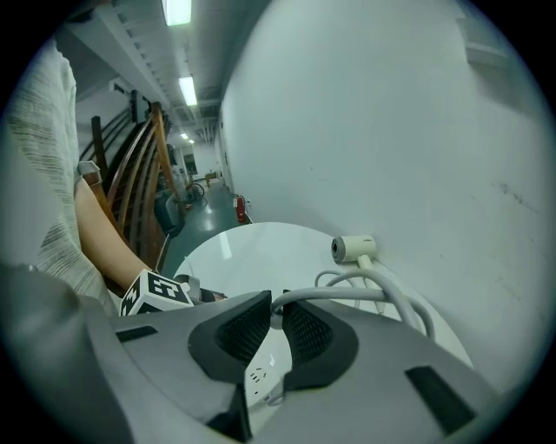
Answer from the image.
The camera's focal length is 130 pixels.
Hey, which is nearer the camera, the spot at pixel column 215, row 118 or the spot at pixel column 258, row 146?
spot at pixel column 258, row 146

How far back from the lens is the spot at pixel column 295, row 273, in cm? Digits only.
33

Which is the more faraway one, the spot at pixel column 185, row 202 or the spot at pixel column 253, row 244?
spot at pixel column 185, row 202

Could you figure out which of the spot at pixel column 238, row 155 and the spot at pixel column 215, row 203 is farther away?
spot at pixel column 215, row 203

